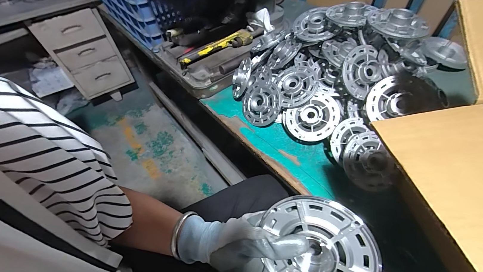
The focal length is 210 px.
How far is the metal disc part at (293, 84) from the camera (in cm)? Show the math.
Edges: (273, 82), (319, 82)
Real size parallel to the image plane ≈ 10.7 cm
Apparent size = 319 − 273 = 46 px
Depth = focal length × real size ÷ apparent size = 210 × 10.7 ÷ 46 = 48.8 cm
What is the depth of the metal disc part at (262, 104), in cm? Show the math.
Edges: (262, 81), (262, 127)
Real size parallel to the image plane ≈ 11.3 cm
Apparent size = 127 − 81 = 46 px
Depth = focal length × real size ÷ apparent size = 210 × 11.3 ÷ 46 = 51.6 cm
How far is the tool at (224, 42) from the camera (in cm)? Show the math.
Edges: (181, 65), (251, 33)
Real size parallel to the image plane ≈ 23.1 cm
Apparent size = √((251 − 181)² + (65 − 33)²) = 77 px
Depth = focal length × real size ÷ apparent size = 210 × 23.1 ÷ 77 = 63.0 cm
